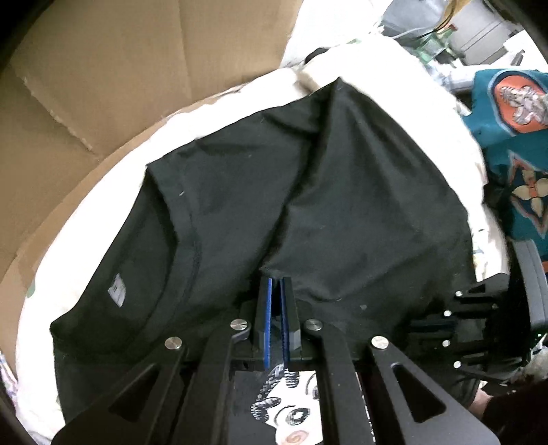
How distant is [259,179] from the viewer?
6.91 inches

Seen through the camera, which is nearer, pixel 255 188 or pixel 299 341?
pixel 299 341

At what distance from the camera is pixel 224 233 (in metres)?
0.16

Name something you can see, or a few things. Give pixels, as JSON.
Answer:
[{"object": "teal garment", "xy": [514, 143]}, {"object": "cream cushion", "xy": [82, 219]}, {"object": "neck label", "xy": [117, 293]}]

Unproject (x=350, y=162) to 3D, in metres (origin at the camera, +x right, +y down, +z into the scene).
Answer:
(0.071, -0.062, 0.178)

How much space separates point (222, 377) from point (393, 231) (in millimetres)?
183

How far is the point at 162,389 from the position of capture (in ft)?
0.14

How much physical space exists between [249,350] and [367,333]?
0.156 feet

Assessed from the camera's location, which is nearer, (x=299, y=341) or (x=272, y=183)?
(x=299, y=341)

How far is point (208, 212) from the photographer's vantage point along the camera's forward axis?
0.16 metres

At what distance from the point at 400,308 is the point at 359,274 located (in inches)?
2.57

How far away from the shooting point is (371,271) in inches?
6.61

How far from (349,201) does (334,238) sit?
0.04 m

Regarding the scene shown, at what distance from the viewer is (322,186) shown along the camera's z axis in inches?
6.68

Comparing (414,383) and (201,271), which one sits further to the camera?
(201,271)

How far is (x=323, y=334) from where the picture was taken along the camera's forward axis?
73 millimetres

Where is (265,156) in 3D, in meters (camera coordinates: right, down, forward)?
(-0.006, -0.066, 0.184)

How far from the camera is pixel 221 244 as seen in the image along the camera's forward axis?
156 mm
